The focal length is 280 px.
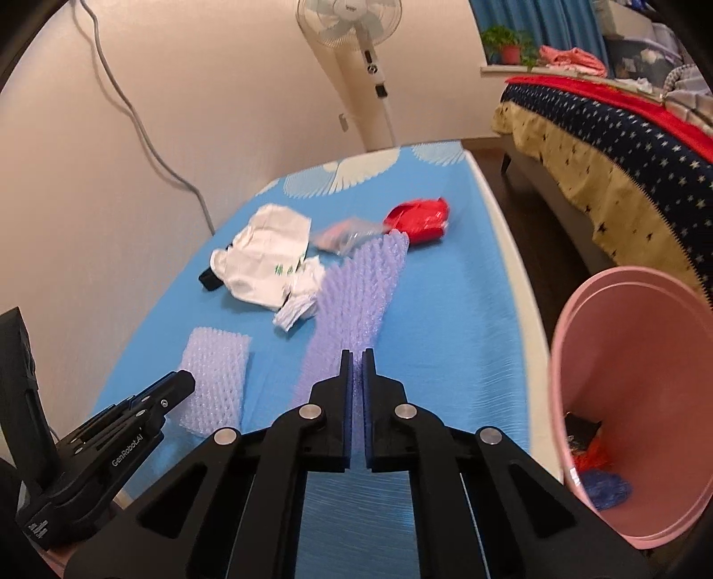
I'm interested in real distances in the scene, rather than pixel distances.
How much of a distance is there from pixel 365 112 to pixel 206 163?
1.168 m

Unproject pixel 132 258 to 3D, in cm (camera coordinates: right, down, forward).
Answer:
(-33.0, -5.0, 30.1)

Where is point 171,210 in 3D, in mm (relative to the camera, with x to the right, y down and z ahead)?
(-310, -137, 367)

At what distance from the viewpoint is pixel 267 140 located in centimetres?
60.9

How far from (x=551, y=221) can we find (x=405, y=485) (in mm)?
984

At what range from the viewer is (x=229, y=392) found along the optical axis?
182 millimetres

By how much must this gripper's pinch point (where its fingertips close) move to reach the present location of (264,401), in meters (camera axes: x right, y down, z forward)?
(-0.070, 0.046, 0.058)

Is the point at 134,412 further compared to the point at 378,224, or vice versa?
the point at 378,224

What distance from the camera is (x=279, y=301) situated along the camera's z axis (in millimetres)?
265

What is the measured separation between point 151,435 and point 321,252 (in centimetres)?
25.3

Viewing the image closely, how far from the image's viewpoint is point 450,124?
48.34 inches

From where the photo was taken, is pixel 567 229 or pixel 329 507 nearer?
pixel 329 507

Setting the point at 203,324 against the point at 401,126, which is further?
the point at 401,126

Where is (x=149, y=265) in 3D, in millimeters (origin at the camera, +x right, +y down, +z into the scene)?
(-318, -41, 332)

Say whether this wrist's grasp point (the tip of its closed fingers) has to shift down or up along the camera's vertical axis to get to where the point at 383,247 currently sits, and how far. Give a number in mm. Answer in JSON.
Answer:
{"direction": "up", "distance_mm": 67}

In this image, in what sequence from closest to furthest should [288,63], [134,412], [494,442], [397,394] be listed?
1. [494,442]
2. [397,394]
3. [134,412]
4. [288,63]

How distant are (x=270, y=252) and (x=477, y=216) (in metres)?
0.226

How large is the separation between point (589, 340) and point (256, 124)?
774 mm

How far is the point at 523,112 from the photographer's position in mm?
555

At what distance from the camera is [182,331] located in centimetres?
28.5

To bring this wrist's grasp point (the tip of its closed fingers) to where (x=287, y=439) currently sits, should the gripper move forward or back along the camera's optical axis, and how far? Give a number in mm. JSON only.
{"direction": "back", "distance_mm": 64}

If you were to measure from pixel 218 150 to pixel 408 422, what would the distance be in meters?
0.590

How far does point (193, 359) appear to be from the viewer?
18.7 centimetres

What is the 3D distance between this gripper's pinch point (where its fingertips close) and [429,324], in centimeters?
8.8

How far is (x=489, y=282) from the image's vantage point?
203 mm

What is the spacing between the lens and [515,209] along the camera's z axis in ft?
2.847

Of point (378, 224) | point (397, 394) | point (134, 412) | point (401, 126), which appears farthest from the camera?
point (401, 126)
